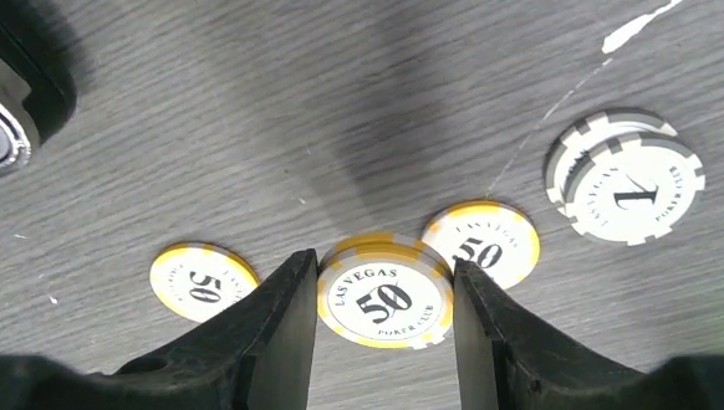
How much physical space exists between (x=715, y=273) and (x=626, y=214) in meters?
0.05

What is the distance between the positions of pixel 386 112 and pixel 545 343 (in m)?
0.09

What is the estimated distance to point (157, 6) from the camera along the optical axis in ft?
0.46

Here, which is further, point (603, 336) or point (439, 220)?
point (603, 336)

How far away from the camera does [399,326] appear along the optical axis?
139 millimetres

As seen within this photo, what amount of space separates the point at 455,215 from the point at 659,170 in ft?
0.20

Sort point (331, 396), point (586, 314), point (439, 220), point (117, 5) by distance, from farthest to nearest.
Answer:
point (331, 396) > point (586, 314) > point (439, 220) > point (117, 5)

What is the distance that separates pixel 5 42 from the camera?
5.13 inches

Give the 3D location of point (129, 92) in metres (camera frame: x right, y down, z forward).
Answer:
(-0.066, -0.032, 0.158)

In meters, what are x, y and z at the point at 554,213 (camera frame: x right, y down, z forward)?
(0.062, 0.003, 0.169)

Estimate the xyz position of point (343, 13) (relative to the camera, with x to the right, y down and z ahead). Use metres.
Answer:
(-0.004, -0.049, 0.137)

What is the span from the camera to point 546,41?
0.14 metres

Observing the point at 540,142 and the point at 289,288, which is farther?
the point at 540,142

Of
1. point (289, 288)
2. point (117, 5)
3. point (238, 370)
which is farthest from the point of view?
point (117, 5)

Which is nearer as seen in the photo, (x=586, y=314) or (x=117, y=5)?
(x=117, y=5)

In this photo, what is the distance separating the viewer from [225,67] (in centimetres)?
15.0

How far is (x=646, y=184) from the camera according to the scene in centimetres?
15.1

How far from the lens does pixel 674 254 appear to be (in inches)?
6.87

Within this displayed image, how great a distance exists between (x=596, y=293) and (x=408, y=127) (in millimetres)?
96

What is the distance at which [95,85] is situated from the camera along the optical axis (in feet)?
0.52

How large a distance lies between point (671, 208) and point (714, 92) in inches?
1.40

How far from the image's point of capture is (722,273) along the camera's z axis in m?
0.18
